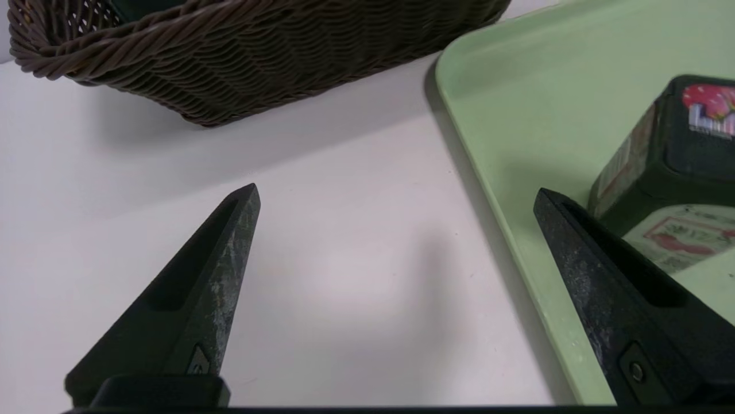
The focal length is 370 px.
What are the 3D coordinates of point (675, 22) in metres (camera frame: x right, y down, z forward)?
(0.194, -0.117, 0.231)

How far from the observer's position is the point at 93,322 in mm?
220

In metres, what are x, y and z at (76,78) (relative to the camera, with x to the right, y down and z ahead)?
(-0.134, -0.060, 0.169)

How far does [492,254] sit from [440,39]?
148mm

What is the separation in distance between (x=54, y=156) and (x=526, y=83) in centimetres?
35.3

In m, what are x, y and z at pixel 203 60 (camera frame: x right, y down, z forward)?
(-0.085, -0.077, 0.192)

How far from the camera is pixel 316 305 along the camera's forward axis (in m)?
0.199

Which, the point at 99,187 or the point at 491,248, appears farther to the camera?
the point at 99,187

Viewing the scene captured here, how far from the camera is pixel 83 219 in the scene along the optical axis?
0.255 m

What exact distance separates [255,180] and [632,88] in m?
0.238

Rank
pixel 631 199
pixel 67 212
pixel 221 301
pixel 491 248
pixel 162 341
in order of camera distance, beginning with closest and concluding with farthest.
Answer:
pixel 162 341, pixel 221 301, pixel 631 199, pixel 491 248, pixel 67 212

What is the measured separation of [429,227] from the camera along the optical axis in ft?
0.677

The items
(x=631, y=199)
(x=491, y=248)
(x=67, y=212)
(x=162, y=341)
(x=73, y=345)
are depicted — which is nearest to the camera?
(x=162, y=341)

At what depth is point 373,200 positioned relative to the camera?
0.220 m

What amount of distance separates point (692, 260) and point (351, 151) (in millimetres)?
179

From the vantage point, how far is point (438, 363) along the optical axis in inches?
6.96

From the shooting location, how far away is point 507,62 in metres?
0.241

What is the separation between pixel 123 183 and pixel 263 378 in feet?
0.579

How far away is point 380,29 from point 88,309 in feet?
0.800

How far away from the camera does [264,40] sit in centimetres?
19.1

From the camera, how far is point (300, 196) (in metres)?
0.230

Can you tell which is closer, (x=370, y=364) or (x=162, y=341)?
(x=162, y=341)

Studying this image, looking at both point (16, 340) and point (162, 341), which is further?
point (16, 340)
